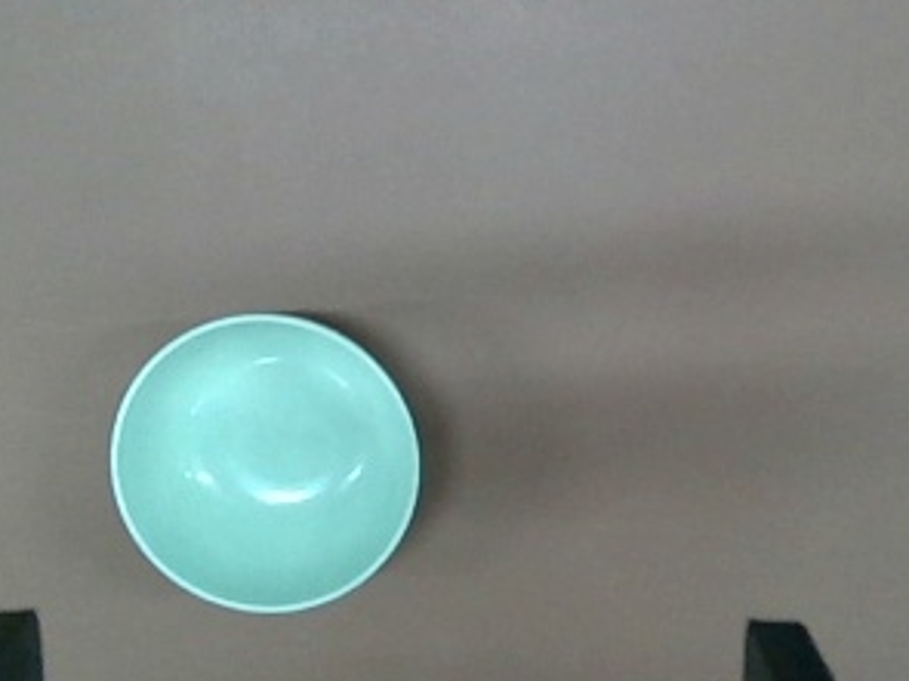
Is the width of the green bowl @ [266, 445] too great for fingers that open to 7 cm? Answer yes or no.
=> Yes.
answer left or right: which way must the green bowl @ [266, 445] move to be horizontally centred in the image?
=> Right.
